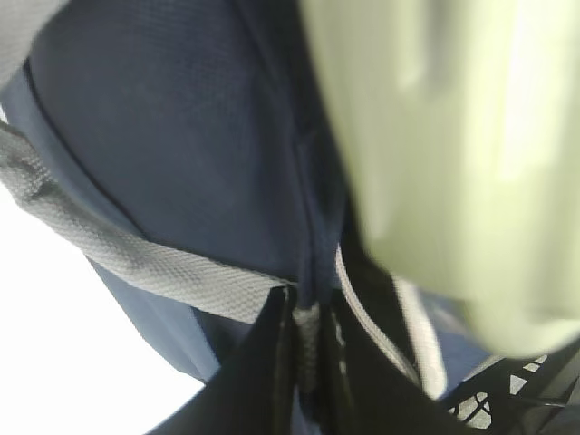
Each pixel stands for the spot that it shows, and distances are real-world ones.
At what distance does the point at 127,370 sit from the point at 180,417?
30.3cm

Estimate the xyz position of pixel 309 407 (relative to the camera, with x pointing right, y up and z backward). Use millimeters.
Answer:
(4, -47, -103)

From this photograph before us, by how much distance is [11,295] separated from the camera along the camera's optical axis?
0.307 m

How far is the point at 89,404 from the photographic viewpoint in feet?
1.073

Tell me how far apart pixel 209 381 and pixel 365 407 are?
2.6 cm

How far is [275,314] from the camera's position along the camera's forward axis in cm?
9.9

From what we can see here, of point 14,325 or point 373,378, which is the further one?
point 14,325

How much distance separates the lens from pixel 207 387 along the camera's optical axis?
2.90 inches

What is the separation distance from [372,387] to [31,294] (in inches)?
12.10

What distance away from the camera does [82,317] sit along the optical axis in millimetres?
321

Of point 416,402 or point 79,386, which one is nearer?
point 416,402

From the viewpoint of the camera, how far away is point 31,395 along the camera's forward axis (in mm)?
315

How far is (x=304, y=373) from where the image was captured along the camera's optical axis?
0.101 metres

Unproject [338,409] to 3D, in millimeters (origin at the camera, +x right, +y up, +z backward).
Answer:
(7, -31, -68)

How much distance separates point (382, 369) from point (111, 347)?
299 millimetres

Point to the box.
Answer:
(454, 155)

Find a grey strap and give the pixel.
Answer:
[136,259]

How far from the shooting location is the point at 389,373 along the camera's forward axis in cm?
7.8
